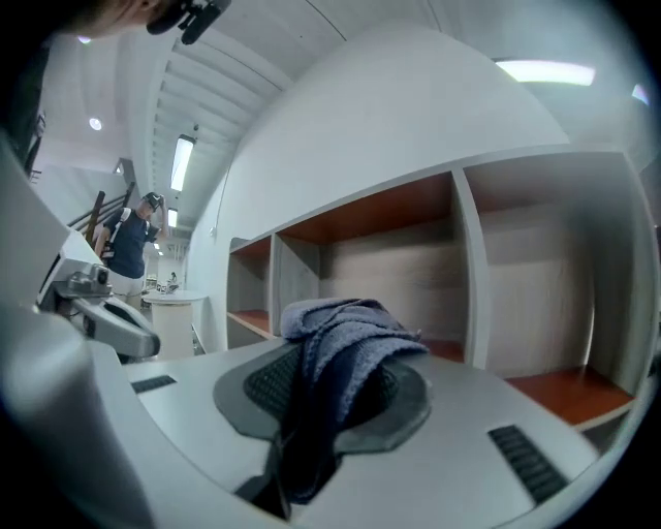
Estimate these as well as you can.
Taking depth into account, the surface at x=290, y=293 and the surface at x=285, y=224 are 14 centimetres apart.
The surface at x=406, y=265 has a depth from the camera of 27 centimetres.
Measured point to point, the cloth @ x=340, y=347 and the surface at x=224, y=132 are 249 centimetres apart.
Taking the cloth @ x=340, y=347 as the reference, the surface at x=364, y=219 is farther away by 17 centimetres.
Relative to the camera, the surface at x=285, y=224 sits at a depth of 29 centimetres.
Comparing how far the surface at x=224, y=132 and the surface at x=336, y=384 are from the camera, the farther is the surface at x=224, y=132.
